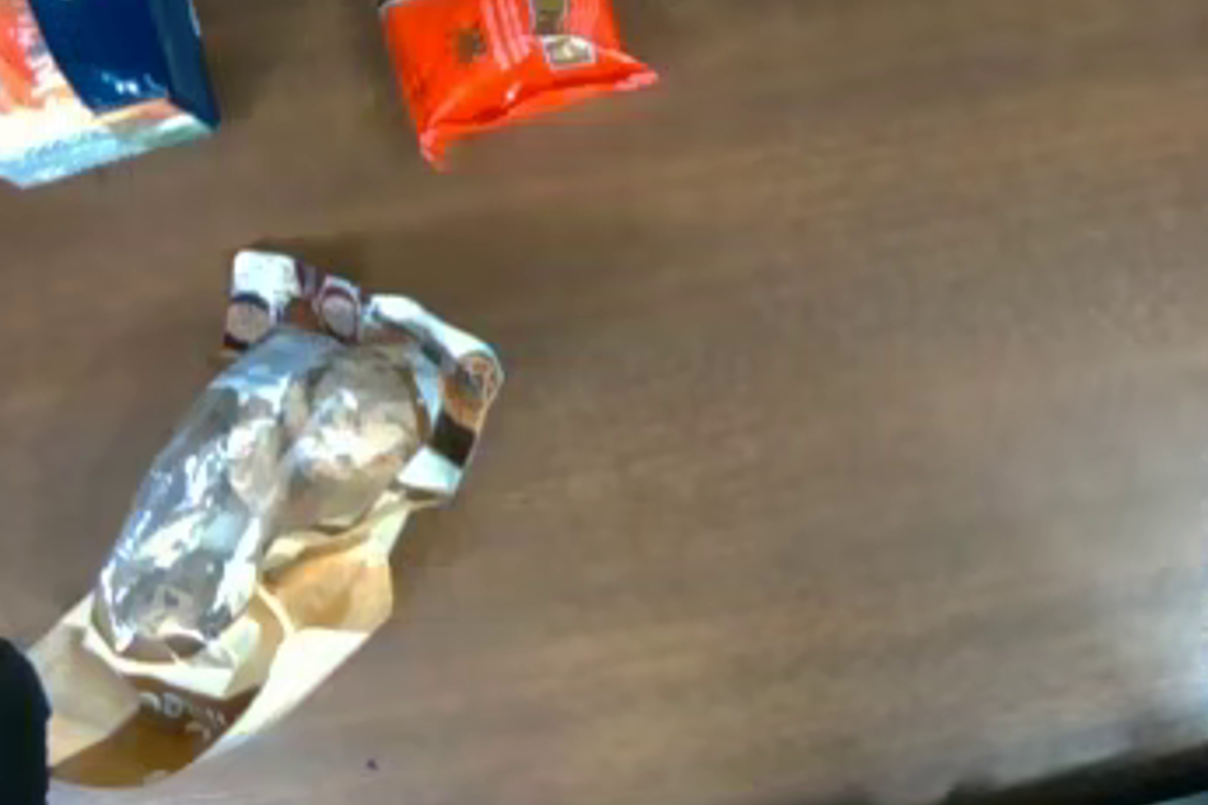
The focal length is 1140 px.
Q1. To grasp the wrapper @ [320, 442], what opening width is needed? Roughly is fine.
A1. 4 inches.

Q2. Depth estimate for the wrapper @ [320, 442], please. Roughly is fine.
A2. 14 inches.

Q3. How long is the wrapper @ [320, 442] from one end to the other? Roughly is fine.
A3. 7 inches.

